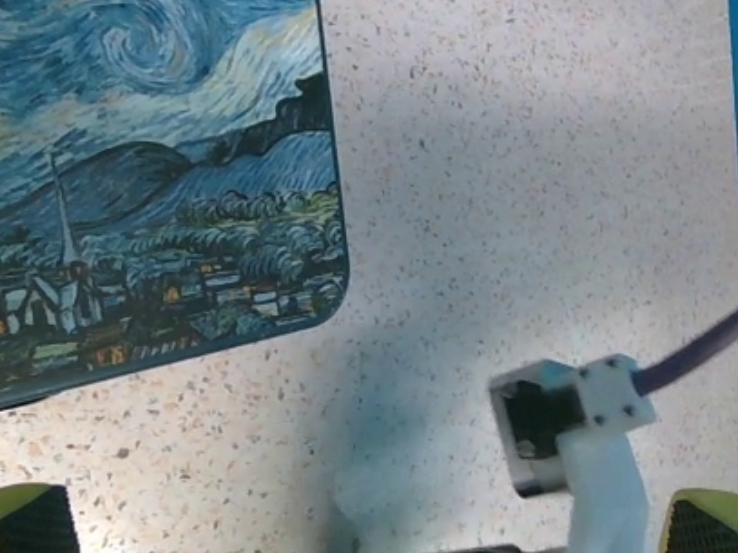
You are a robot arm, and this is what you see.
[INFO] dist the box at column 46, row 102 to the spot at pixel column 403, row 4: 8.4 inches
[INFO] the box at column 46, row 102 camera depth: 5.2 inches
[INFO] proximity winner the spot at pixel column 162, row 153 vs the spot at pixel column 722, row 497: the spot at pixel column 722, row 497
